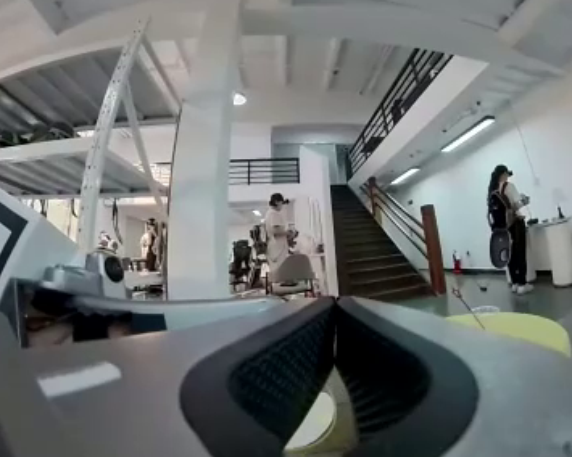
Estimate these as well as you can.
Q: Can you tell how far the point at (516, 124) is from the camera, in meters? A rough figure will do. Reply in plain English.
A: The z-distance from the camera to the point at (516, 124) is 2.1 metres.
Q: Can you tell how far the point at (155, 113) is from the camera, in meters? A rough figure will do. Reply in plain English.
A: The z-distance from the camera to the point at (155, 113) is 1.2 metres.
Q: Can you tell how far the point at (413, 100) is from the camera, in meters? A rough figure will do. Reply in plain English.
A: The z-distance from the camera to the point at (413, 100) is 3.0 metres.
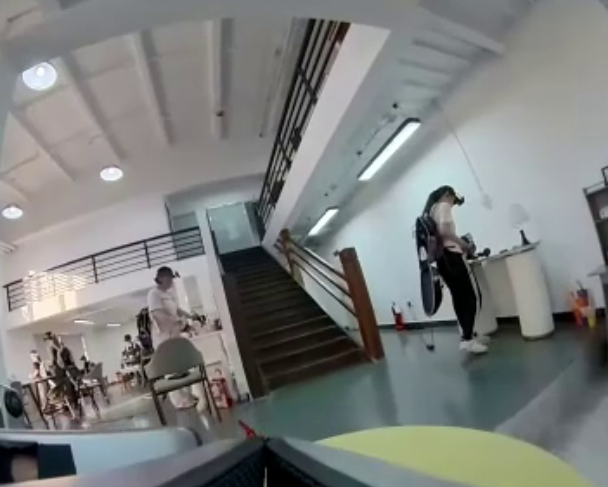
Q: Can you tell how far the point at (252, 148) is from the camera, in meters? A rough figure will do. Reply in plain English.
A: The z-distance from the camera to the point at (252, 148) is 7.4 metres.
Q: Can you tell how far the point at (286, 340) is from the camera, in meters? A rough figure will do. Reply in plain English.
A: The z-distance from the camera to the point at (286, 340) is 2.9 metres.
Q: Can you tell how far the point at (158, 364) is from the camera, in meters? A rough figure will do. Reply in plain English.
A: The z-distance from the camera to the point at (158, 364) is 1.5 metres.
